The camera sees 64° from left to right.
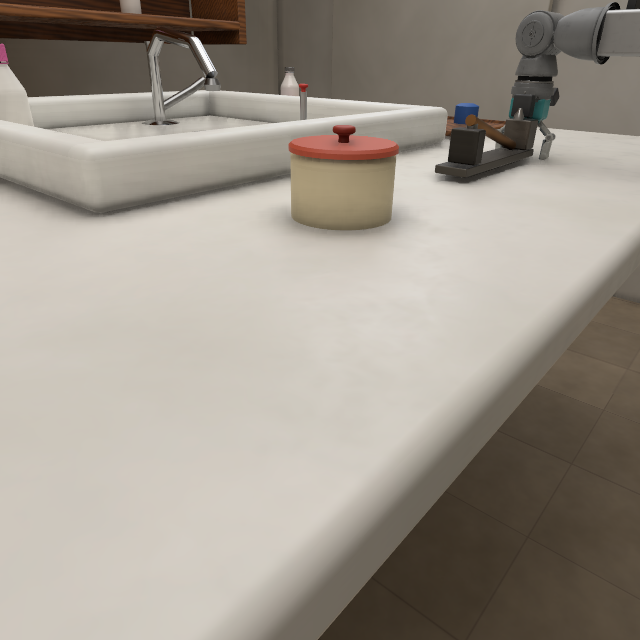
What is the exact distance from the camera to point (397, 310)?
0.36 m

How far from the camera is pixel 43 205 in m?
0.59

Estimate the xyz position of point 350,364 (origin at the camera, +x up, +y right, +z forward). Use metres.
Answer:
(-0.026, 0.017, 0.293)

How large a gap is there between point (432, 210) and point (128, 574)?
0.51 metres

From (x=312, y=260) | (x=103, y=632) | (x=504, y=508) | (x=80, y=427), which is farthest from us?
(x=504, y=508)

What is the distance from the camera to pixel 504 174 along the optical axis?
2.592 ft

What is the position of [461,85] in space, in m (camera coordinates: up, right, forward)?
(1.166, 0.704, 2.546)

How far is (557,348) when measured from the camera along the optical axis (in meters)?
0.37

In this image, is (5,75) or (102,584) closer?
(102,584)

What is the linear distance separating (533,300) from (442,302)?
0.07m

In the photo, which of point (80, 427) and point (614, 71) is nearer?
point (80, 427)

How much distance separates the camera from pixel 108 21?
1.67 m

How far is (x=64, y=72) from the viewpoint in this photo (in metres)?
2.38

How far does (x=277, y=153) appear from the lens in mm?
720

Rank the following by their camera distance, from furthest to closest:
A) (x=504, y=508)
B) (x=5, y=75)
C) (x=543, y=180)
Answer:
(x=504, y=508), (x=5, y=75), (x=543, y=180)

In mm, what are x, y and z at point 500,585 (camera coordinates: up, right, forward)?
(-572, 389, 1103)

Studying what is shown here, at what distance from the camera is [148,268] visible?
1.380 feet

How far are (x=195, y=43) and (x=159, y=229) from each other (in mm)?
746

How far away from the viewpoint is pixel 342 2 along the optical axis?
2813 millimetres

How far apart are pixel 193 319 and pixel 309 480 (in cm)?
16.5

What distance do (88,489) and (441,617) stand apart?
1.04m

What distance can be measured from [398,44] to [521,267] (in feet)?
8.73
